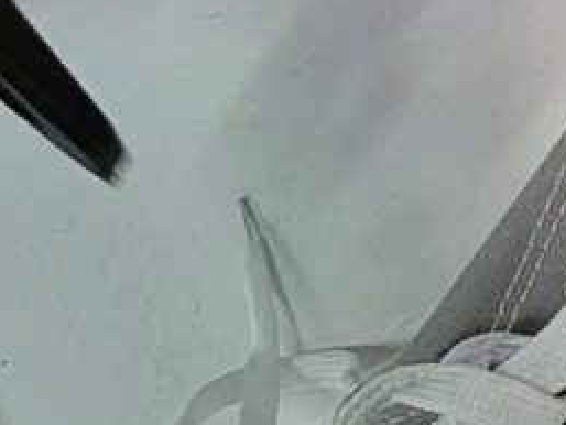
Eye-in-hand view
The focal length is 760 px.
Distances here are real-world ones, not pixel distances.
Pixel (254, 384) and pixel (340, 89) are 0.096 metres apart.
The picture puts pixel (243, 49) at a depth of 0.276 metres.
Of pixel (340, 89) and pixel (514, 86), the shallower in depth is pixel (514, 86).
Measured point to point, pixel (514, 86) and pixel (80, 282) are 0.196 metres apart.
